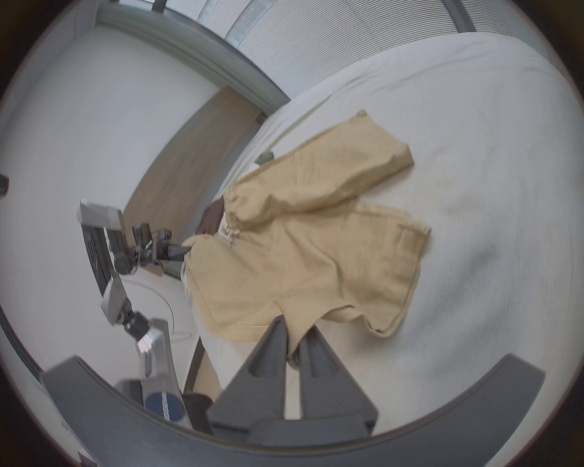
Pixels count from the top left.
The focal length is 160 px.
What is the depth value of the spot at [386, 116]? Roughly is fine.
Maybe 229 millimetres.
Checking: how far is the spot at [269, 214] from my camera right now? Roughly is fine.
Roughly 320 millimetres from the viewpoint.
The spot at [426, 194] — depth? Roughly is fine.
Close to 139 millimetres.
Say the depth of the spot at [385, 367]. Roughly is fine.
It's roughly 101 millimetres from the lens.
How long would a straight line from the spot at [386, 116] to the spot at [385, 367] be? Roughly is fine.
The distance is about 379 millimetres.
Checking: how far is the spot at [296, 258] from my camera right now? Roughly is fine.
229 millimetres or so.
